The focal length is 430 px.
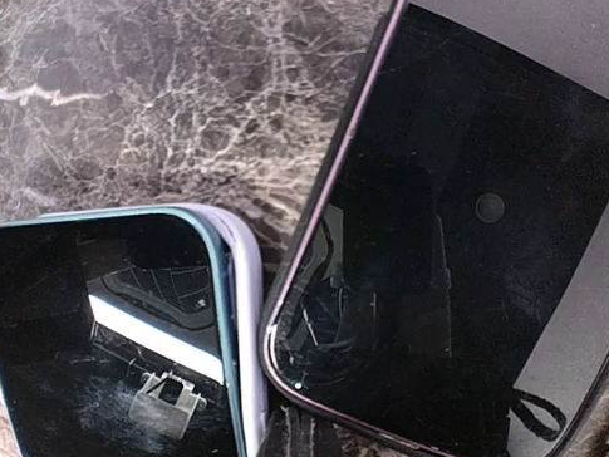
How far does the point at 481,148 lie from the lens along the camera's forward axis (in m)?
0.078

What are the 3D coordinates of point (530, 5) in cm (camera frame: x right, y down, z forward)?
(4.7, -4.5, 7.2)

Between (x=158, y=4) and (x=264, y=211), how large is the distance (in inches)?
2.73

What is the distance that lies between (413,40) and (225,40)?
5.1cm

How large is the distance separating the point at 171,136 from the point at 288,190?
1.38 inches

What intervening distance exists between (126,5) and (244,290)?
93mm

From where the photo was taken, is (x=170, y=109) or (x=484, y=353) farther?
(x=170, y=109)

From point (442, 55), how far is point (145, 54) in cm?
8.0

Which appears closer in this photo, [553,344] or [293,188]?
[553,344]

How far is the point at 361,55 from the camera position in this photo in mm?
95

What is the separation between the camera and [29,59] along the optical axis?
0.395 ft

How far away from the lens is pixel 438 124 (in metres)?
0.079

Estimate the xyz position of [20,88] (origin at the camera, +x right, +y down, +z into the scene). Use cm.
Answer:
(-9.8, -4.7, 12.1)

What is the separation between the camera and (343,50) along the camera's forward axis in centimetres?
9.6

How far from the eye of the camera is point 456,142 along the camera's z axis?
78 millimetres

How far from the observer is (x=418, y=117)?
0.261 feet

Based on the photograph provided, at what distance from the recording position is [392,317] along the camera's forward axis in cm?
8.2

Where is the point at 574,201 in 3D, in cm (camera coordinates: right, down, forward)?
(5.3, -0.5, 7.3)

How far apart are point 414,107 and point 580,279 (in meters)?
0.048

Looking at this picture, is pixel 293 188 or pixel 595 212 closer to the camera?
pixel 595 212

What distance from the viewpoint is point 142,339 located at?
90 millimetres
